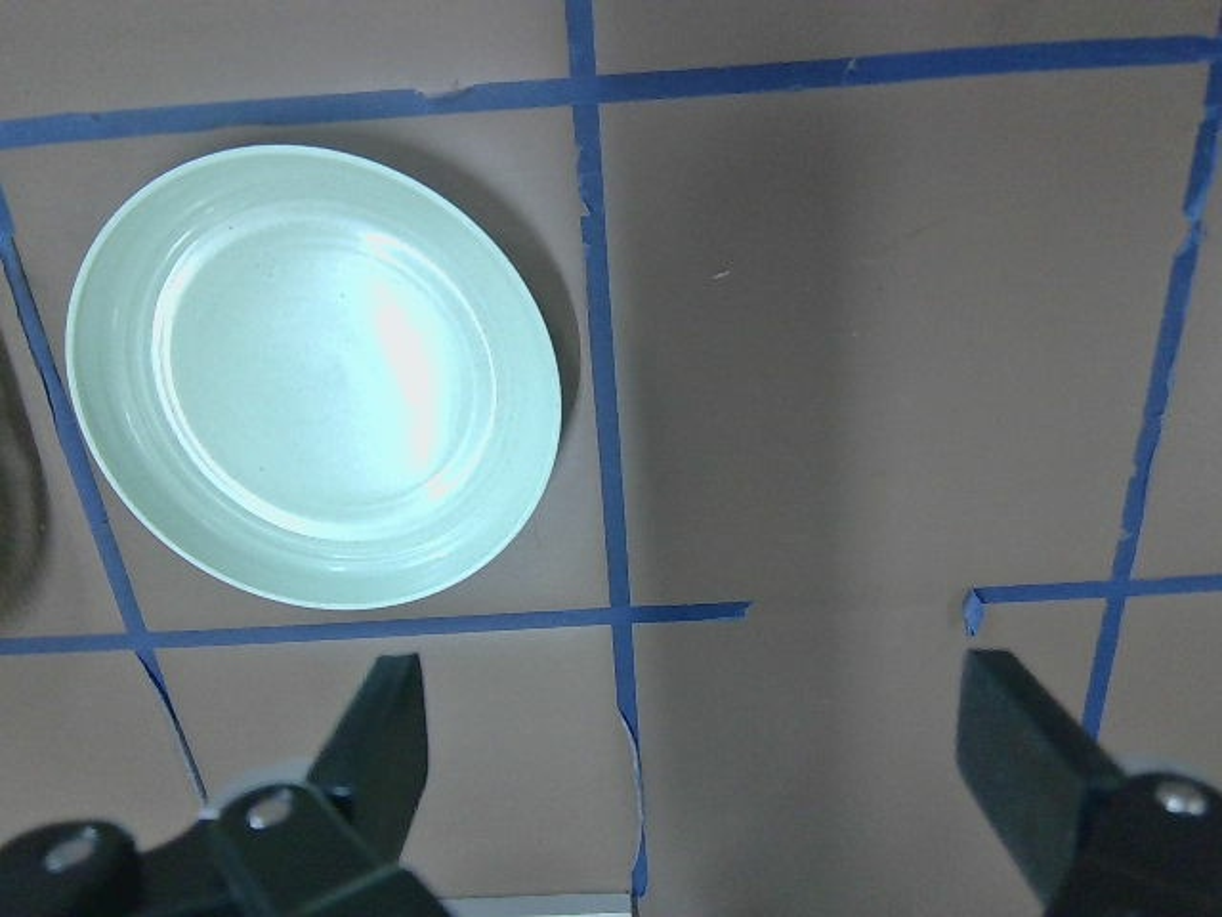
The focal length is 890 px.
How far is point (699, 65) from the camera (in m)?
0.331
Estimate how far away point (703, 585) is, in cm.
42.4
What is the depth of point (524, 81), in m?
0.333
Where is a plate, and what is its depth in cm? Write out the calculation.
Location: (316, 383)
Endpoints: (133, 197), (492, 556)
Size in the image = √((492 − 133)² + (556 − 197)²) = 508 px
Real size ≈ 19.6 cm
Distance = focal length × real size ÷ size in the image = 890 × 19.6 ÷ 508 = 34.3 cm
